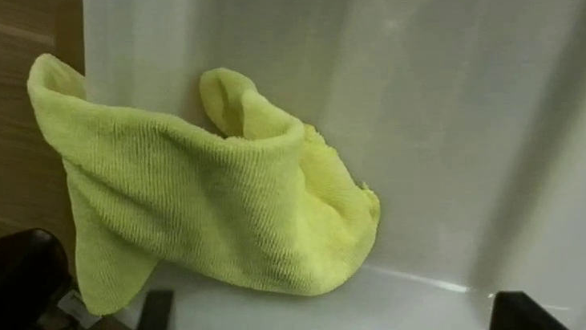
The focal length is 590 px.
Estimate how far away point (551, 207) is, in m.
0.335
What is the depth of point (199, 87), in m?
0.345
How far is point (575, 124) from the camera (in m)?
0.313
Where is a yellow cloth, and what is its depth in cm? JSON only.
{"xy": [221, 212], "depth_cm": 28.8}
